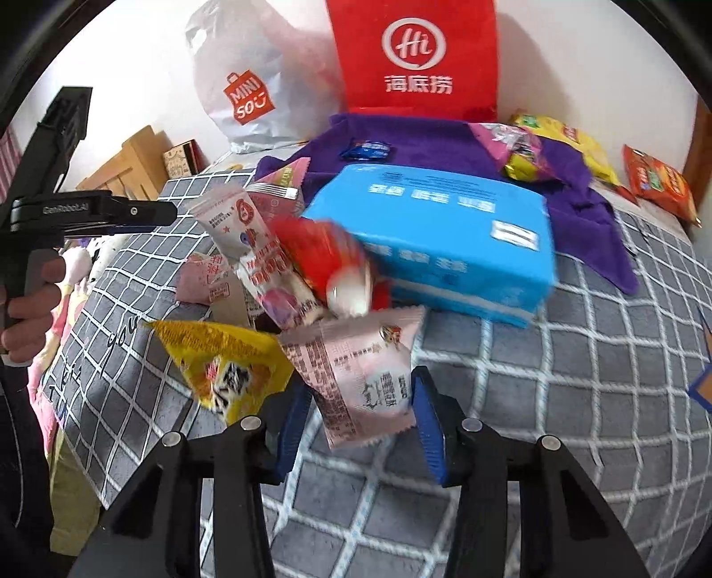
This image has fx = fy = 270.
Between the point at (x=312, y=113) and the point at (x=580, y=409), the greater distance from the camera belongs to the point at (x=312, y=113).
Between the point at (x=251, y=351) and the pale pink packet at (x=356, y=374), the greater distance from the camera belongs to the point at (x=251, y=351).
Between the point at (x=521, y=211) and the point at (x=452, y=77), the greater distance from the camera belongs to the point at (x=452, y=77).
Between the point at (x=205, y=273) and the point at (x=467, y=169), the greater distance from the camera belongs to the point at (x=467, y=169).
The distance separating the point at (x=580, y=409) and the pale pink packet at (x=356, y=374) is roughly 14.2 centimetres.
